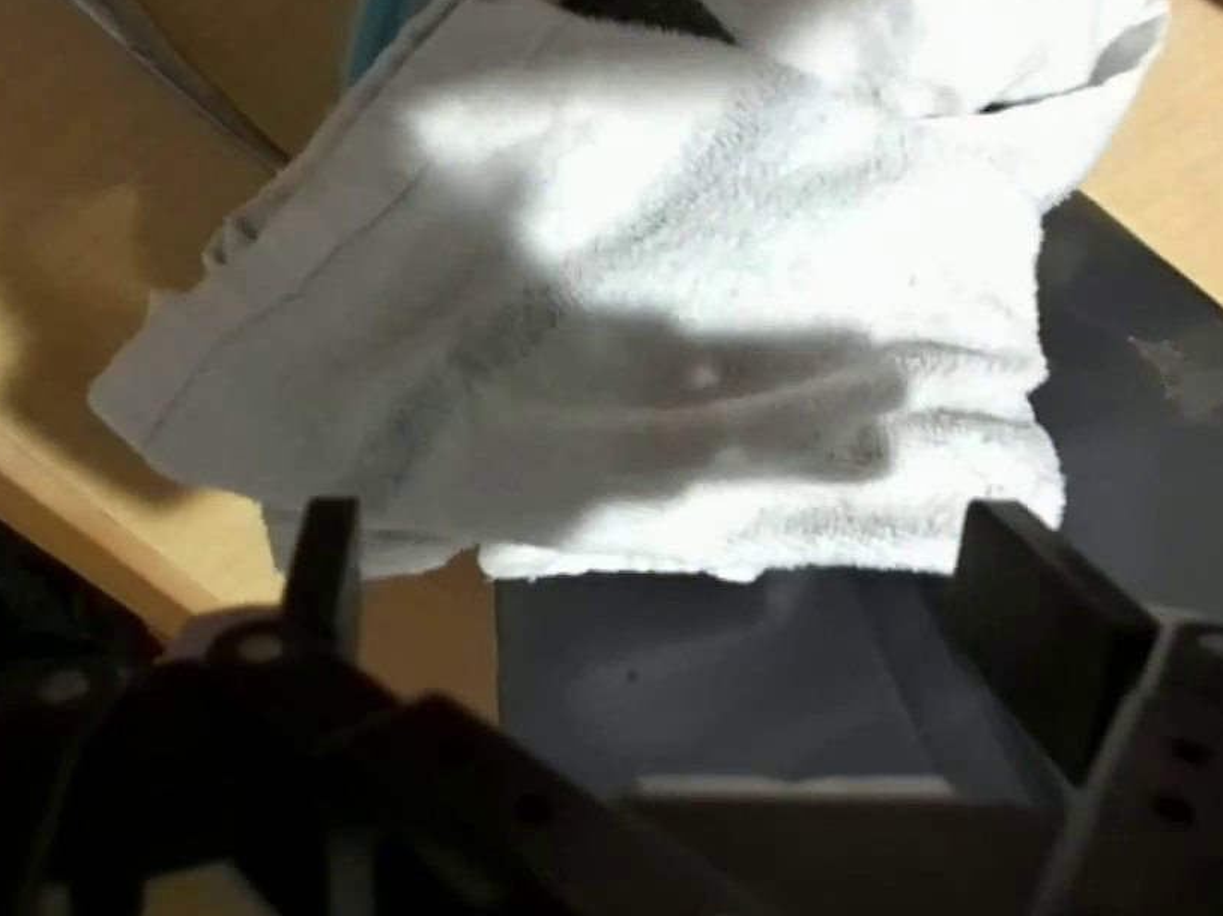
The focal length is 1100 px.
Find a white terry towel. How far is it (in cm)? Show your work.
Location: (609, 316)
Opposite edges: (626, 25), (630, 569)
Size in pixels = sqrt((630 - 626)^2 + (569 - 25)^2) = 544 px
Actual size: about 11.5 cm
Distance from the camera = focal length * actual size / size in pixels = 1100 * 11.5 / 544 = 23.3 cm
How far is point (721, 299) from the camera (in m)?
0.23
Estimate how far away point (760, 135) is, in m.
0.23
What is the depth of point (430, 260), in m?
0.25
